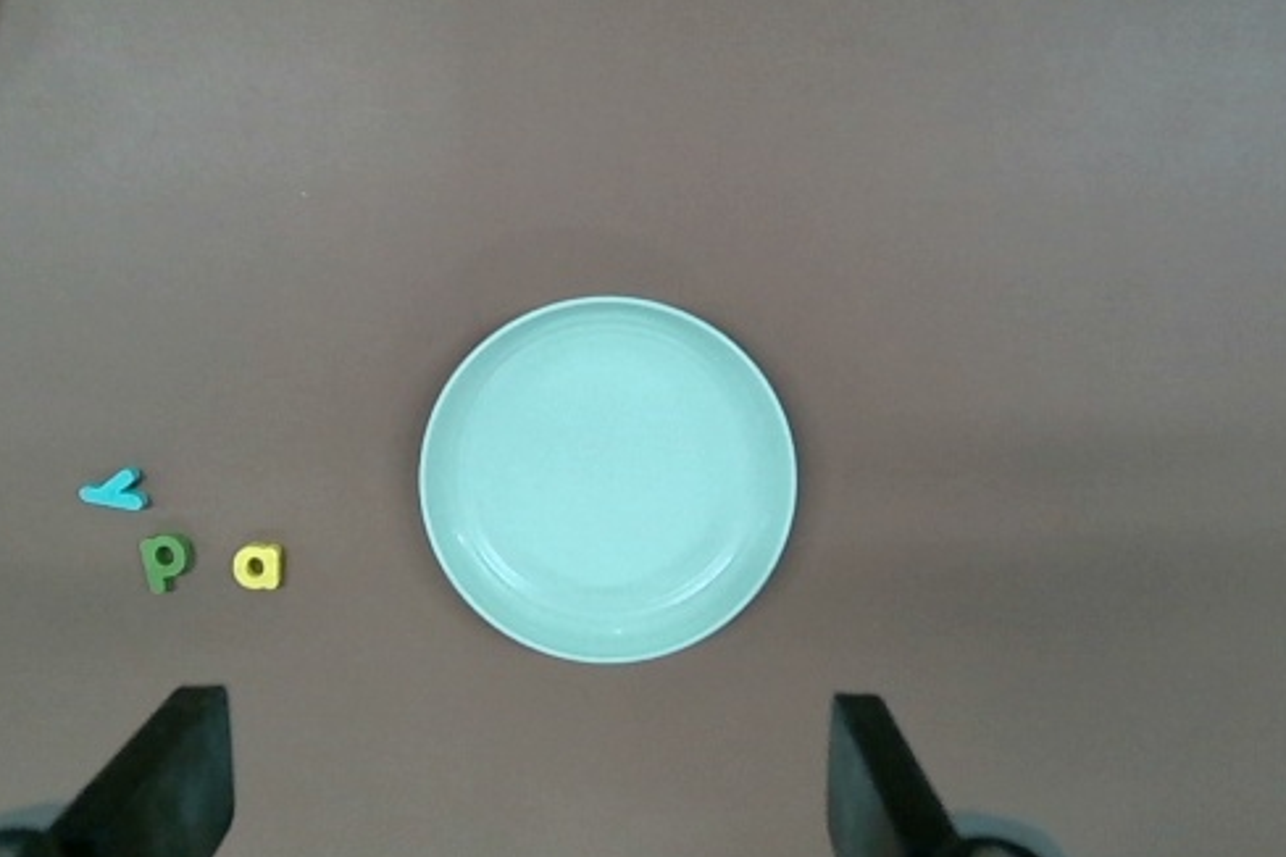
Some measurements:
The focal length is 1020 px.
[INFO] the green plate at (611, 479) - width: 8 inches
